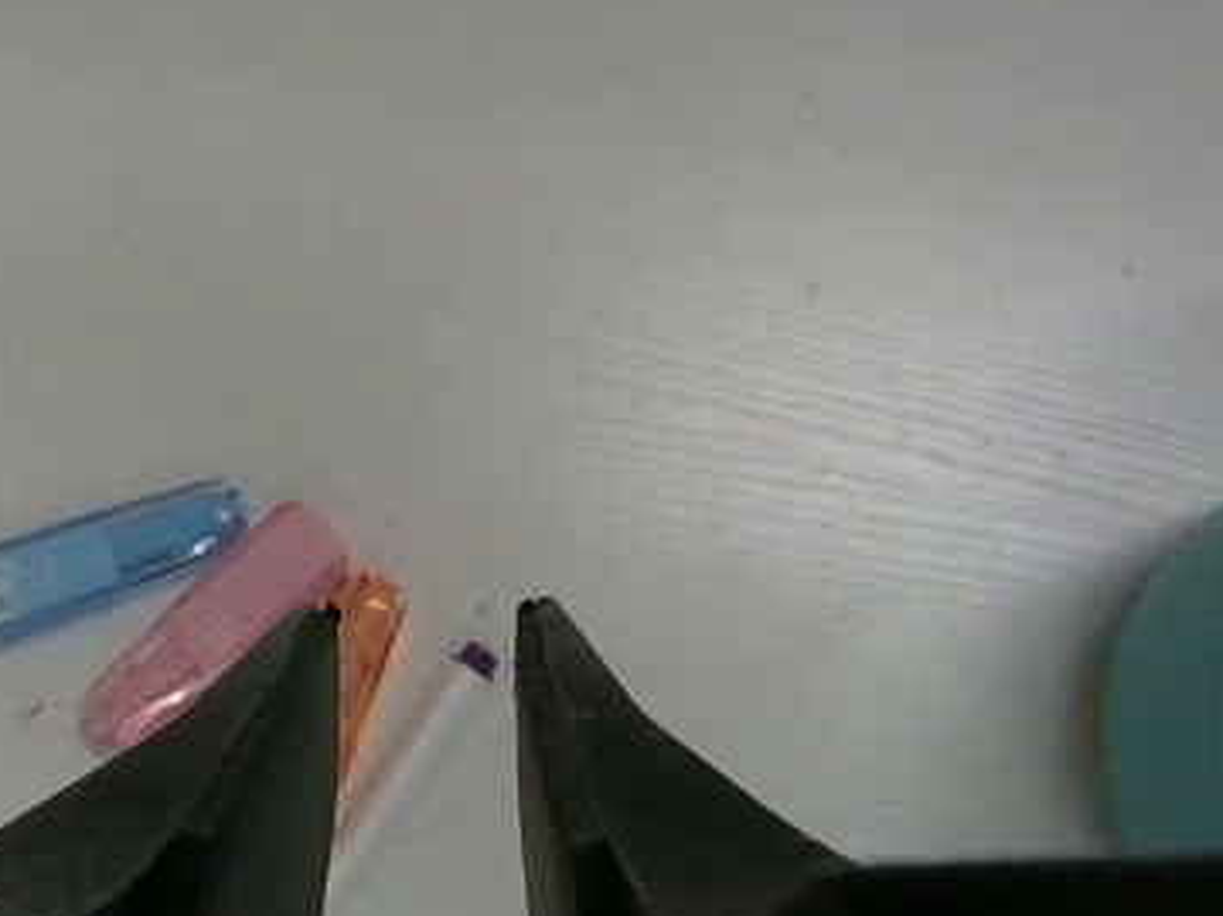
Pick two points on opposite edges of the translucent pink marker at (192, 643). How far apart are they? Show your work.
Actual size ≈ 8.5 cm
Edge pixels: (86, 733), (329, 530)
Size in pixels = √((329 − 86)² + (733 − 530)²) = 317 px
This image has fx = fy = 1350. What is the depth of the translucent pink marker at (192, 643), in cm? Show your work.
Distance from the camera = focal length × actual size / size in pixels = 1350 × 8.5 / 317 = 36.2 cm
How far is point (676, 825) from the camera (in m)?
0.084
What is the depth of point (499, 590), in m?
0.369
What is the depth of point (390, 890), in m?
0.353
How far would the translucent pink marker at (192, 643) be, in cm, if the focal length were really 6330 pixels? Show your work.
Distance from the camera = focal length × actual size / size in pixels = 6330 × 8.5 / 317 = 169.7 cm
